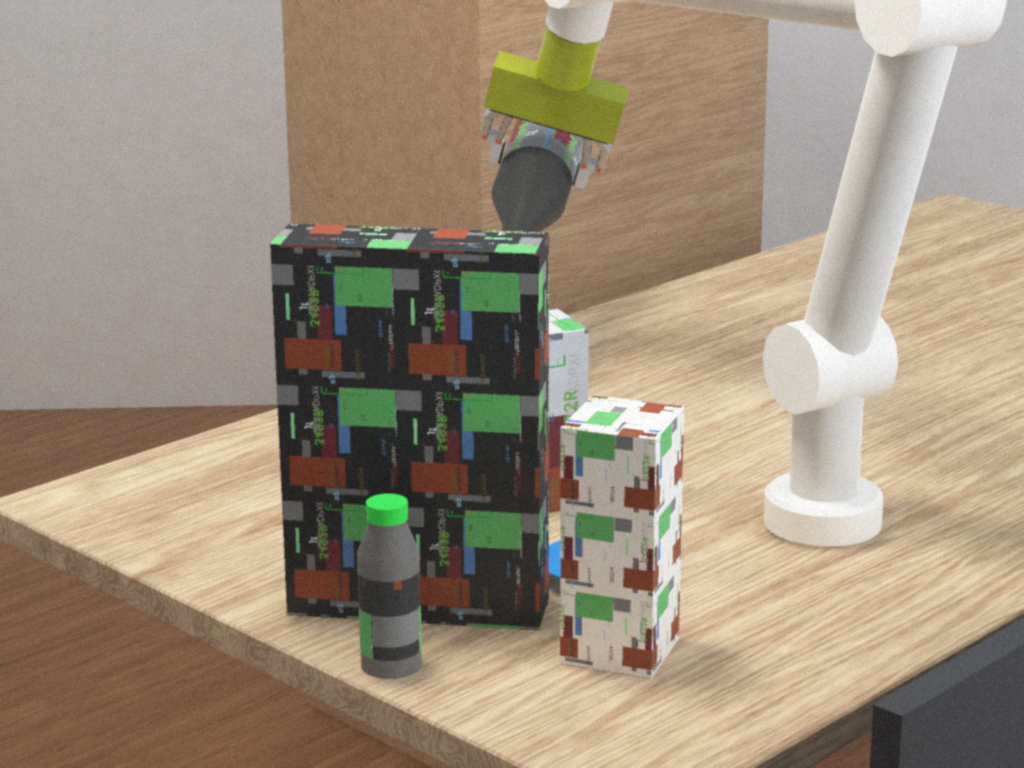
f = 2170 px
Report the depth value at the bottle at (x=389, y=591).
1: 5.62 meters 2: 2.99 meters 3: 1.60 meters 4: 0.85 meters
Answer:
3
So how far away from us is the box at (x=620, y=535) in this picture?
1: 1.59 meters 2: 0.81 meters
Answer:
1
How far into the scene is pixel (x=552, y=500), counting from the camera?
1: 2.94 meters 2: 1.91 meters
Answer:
2
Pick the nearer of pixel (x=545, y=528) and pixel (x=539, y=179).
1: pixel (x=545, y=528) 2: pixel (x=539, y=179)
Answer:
1
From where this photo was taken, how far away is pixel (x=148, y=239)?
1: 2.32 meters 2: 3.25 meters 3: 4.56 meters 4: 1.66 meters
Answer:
3
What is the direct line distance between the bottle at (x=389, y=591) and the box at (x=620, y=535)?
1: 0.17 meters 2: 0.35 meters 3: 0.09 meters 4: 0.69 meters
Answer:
1
